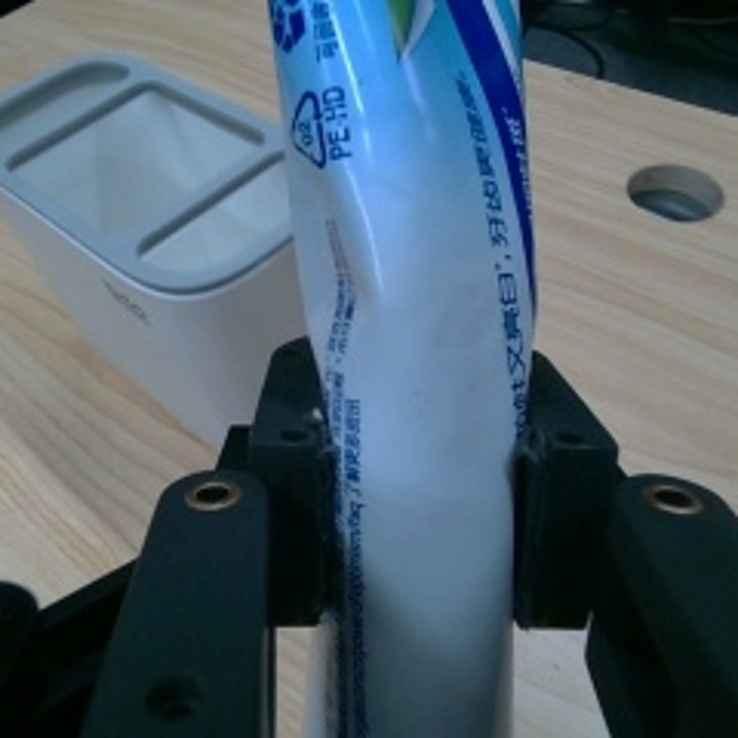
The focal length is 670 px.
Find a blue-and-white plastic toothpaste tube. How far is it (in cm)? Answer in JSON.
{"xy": [398, 69], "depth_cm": 7.4}
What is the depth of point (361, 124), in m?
0.075
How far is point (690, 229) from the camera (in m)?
0.342
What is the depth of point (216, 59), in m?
0.484
